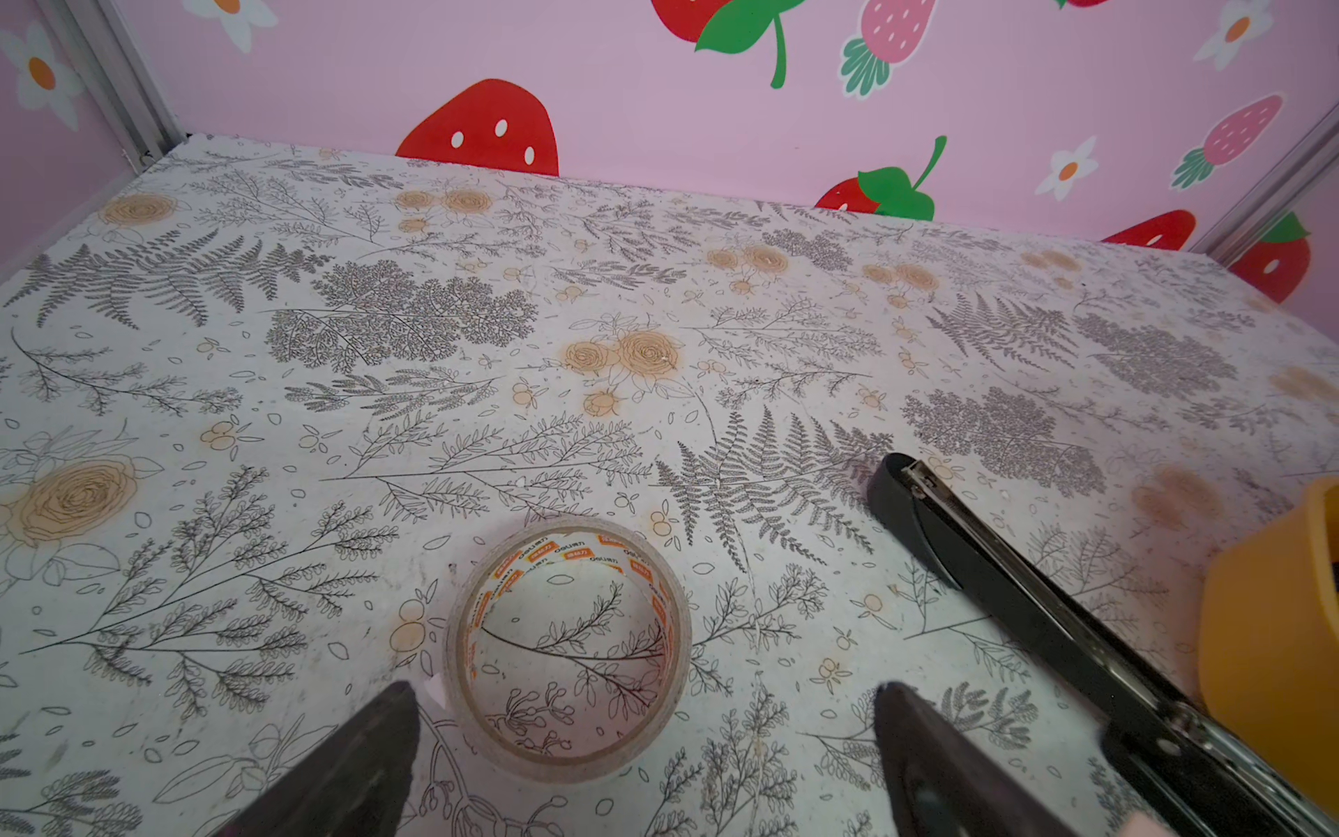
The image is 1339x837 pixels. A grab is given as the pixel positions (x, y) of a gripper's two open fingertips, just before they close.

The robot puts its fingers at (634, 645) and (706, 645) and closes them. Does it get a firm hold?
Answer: Yes

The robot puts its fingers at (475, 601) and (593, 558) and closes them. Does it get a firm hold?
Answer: No

